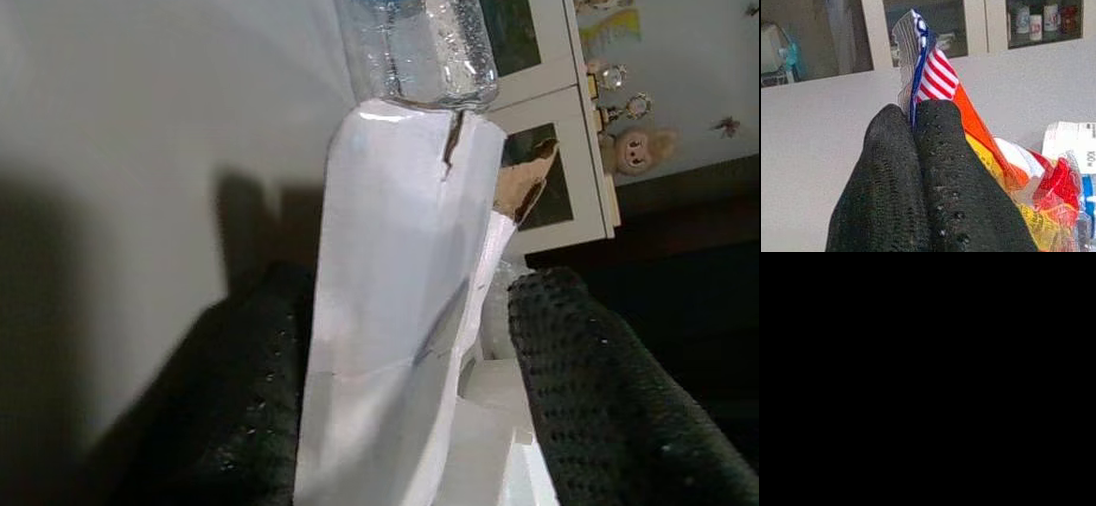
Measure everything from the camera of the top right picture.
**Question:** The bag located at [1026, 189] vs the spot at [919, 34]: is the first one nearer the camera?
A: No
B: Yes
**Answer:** A: No

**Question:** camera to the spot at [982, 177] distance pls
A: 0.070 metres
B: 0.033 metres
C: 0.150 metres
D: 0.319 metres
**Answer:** A: 0.070 metres

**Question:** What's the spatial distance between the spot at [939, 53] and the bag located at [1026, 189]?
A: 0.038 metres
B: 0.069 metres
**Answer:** B: 0.069 metres

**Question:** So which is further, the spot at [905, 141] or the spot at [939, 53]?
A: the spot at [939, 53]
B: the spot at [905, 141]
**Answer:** A: the spot at [939, 53]

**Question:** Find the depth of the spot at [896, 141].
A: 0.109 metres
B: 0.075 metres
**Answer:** B: 0.075 metres

